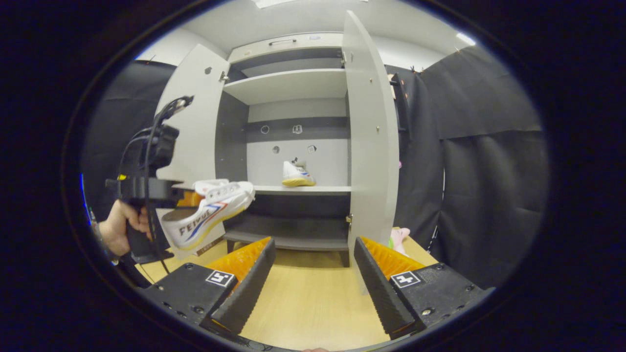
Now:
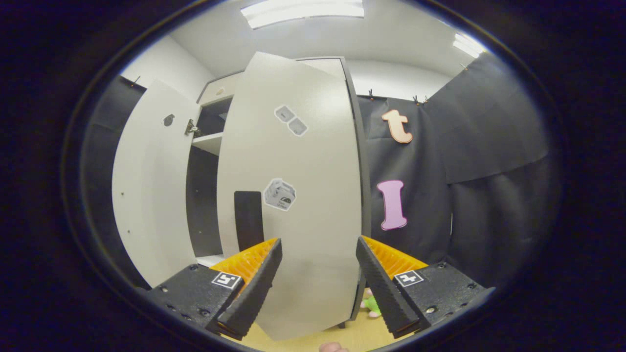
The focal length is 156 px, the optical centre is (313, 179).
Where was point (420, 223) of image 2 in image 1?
[413, 173]
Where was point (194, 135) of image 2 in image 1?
[225, 82]
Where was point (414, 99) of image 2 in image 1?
[412, 68]
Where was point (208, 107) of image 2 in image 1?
[235, 64]
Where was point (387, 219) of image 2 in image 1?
hidden
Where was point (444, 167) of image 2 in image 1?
[436, 126]
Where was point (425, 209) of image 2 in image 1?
[418, 159]
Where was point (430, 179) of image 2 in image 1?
[422, 134]
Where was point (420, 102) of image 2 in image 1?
[416, 72]
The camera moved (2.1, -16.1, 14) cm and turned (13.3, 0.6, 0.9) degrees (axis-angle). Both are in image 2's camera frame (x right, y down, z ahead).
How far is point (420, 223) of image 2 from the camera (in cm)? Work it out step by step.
In image 1: (413, 173)
Lens distortion: too large to triangulate
Estimated depth ~ 73.7 cm
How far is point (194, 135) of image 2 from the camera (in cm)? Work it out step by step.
In image 1: (225, 82)
Lens distortion: too large to triangulate
Estimated depth ~ 38.1 cm
